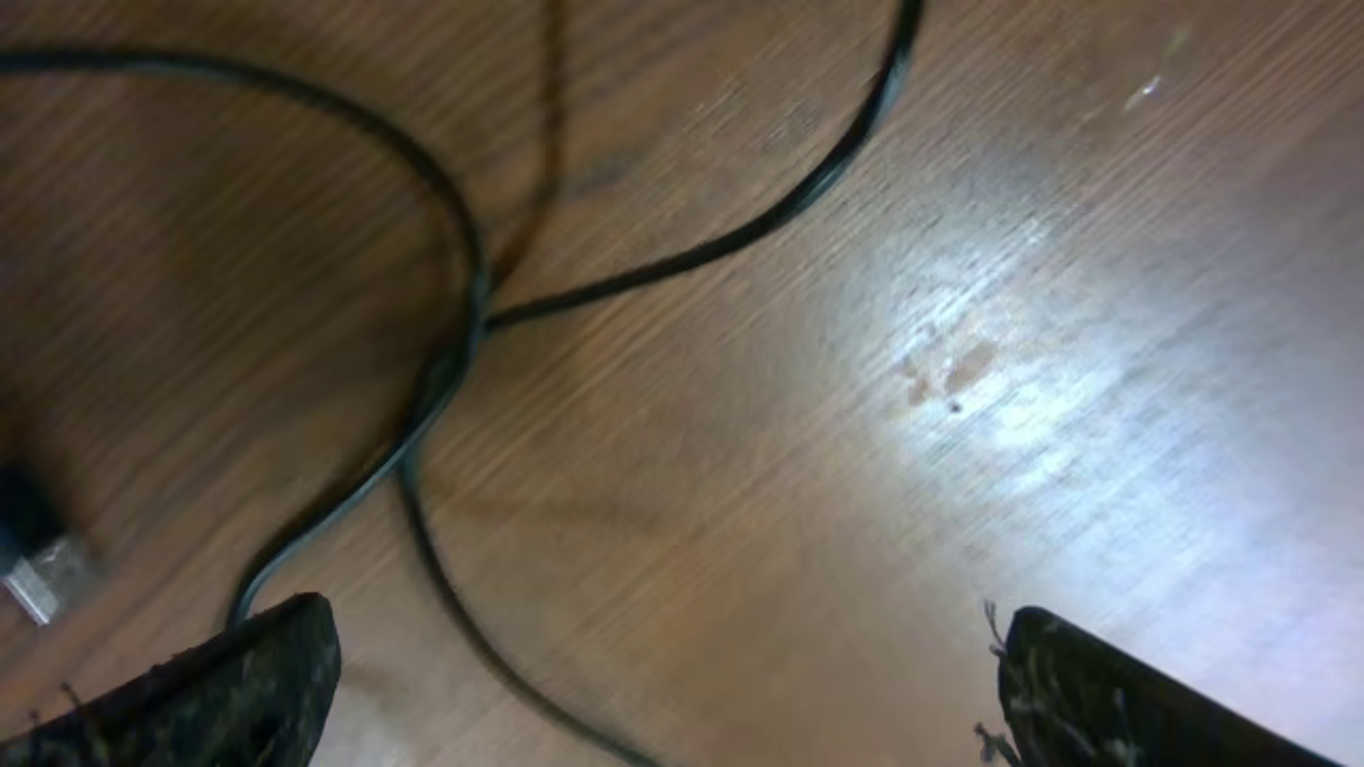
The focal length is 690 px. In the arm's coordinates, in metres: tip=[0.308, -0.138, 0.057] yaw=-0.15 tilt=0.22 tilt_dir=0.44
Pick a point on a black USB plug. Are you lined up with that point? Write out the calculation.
Black USB plug: pixel (45, 565)
Spot straight below the gripper: (622, 447)
Error right in the picture ≈ -0.121 m
Error up in the picture ≈ -0.018 m
Picture right, in the arm's axes = (cos(yaw), sin(yaw)) = (cos(-0.15), sin(-0.15)) = (0.989, -0.149)
Picture up, in the arm's axes = (-sin(yaw), cos(yaw)) = (0.149, 0.989)
Move = error right × picture right + error up × picture up = -0.121 × (0.989, -0.149) + (-0.018) × (0.149, 0.989) = (-0.122, 0.000) m
Target = tip + move = (0.308, -0.138) + (-0.122, 0.000) = (0.186, -0.138) m
Length of the move = √((-0.122)² + 0.000²) = 0.122 m
Lined up (within 0.02 m)? 0.122 ≥ 0.02, so no
